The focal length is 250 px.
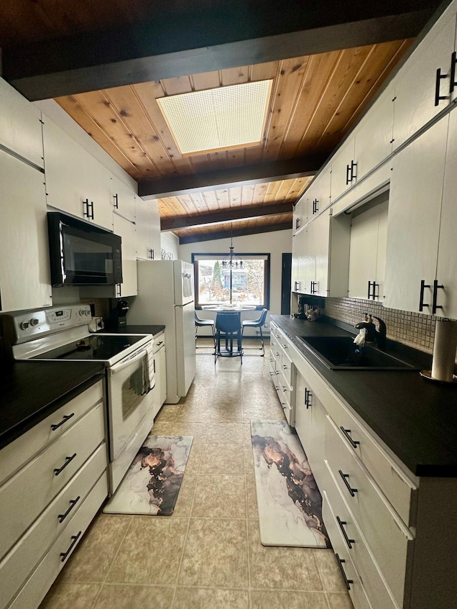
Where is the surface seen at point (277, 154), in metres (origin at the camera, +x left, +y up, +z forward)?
(-0.49, 1.49, 2.53)

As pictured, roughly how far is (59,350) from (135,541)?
4.08ft

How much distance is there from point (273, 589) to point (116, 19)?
273 centimetres

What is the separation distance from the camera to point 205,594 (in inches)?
45.1

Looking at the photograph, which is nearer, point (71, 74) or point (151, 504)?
point (71, 74)

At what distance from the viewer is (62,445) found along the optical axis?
115cm

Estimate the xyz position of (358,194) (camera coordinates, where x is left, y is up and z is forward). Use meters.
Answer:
(-0.86, 0.72, 1.67)

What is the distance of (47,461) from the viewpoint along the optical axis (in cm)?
106

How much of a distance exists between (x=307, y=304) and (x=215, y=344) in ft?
6.77

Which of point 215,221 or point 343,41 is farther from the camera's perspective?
point 215,221

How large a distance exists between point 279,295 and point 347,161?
4532mm

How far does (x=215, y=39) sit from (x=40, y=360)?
6.23 ft

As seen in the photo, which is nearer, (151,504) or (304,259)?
(151,504)

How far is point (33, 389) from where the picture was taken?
1.14 meters

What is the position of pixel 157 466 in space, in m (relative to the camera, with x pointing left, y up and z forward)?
(0.55, -1.25, 1.96)

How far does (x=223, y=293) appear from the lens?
6.42 m

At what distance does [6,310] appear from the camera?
4.02ft

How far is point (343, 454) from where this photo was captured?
1.14 metres

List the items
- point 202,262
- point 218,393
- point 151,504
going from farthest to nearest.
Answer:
1. point 202,262
2. point 218,393
3. point 151,504

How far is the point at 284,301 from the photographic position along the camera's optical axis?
626cm

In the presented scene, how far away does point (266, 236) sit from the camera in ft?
20.3

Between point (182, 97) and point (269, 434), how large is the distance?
2.72 meters

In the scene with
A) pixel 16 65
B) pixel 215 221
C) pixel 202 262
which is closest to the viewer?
pixel 16 65
